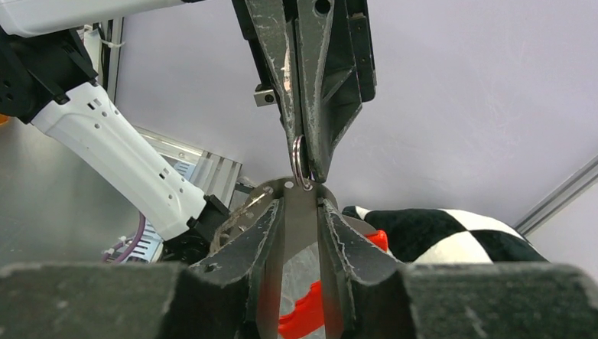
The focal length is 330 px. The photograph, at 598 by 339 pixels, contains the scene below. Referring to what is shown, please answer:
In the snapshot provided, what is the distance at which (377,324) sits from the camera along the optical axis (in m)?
0.05

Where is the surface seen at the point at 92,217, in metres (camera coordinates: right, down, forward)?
(-0.323, 0.075, 0.519)

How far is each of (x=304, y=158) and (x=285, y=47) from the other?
0.06 meters

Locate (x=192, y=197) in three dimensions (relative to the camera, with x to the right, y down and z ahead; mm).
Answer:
(-134, 35, 418)

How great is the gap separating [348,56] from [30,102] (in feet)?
1.00

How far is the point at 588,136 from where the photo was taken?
2.256 ft

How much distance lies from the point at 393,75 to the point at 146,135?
20.56 inches

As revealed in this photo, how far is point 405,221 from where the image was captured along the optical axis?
65.9cm

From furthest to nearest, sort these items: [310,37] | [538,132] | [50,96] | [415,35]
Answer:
[538,132]
[415,35]
[50,96]
[310,37]

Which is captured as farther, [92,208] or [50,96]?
[92,208]

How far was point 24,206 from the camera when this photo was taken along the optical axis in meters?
0.49

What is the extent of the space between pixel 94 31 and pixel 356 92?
0.57 meters

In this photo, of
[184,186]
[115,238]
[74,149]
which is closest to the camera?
[74,149]

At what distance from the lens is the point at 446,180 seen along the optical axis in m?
0.77

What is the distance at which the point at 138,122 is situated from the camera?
0.71 meters

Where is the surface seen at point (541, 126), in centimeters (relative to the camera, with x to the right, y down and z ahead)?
(50.8, -9.0, 67.8)

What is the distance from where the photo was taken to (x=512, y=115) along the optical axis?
665 millimetres

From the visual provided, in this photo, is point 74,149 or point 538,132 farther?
point 538,132

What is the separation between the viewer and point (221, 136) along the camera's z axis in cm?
72.4

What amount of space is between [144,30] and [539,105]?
2.539 feet

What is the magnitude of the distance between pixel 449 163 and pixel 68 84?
2.325ft

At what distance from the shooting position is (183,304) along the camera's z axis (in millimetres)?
37

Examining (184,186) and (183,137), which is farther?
(183,137)
